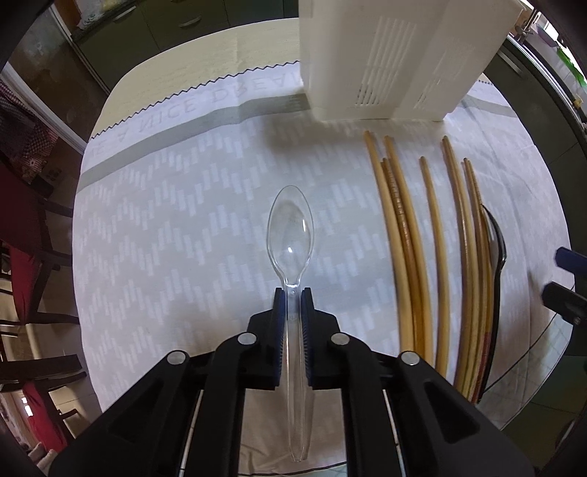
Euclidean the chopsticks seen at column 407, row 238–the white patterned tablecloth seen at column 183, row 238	148 mm
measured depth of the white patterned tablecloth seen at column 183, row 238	139 mm
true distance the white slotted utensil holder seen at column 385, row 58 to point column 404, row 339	173 mm
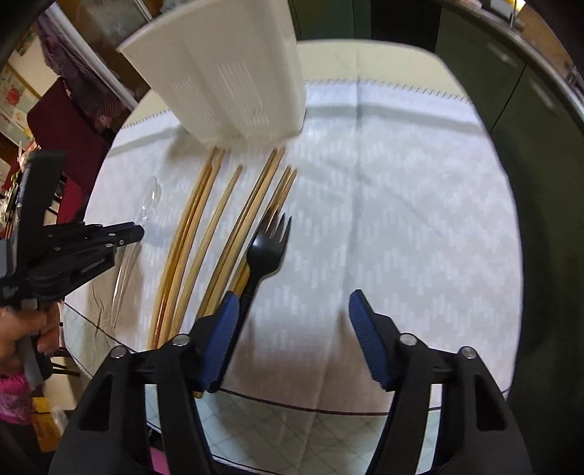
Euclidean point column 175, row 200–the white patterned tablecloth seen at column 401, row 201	224 mm
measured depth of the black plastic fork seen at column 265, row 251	169 mm
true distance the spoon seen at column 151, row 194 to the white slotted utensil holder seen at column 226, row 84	160 mm
